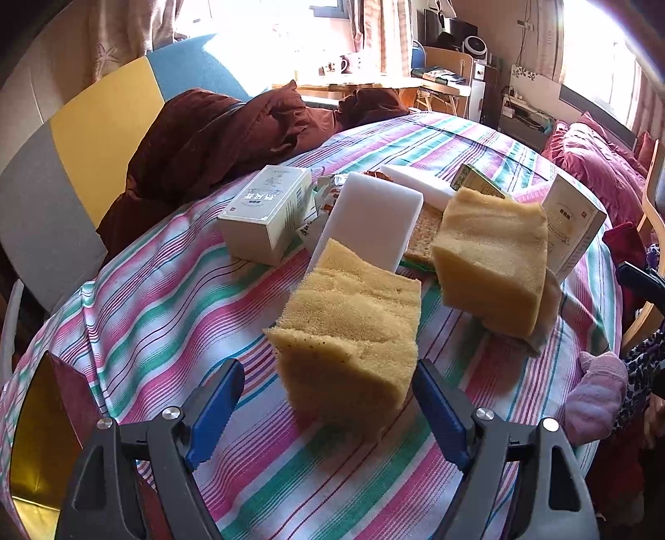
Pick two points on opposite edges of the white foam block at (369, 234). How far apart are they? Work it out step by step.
Real size ≈ 5.9 cm
Edge pixels: (328, 218), (405, 249)
Size in the image = √((405 - 328)² + (249 - 218)²) = 83 px
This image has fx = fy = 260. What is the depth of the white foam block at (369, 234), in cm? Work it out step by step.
Depth = focal length · real size / size in the image = 260 · 5.9 / 83 = 18.5 cm
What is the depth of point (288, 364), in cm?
10.5
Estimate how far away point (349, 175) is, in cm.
18.2
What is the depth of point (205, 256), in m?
0.22
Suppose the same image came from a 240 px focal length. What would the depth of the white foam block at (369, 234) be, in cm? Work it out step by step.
Depth = focal length · real size / size in the image = 240 · 5.9 / 83 = 17.1 cm
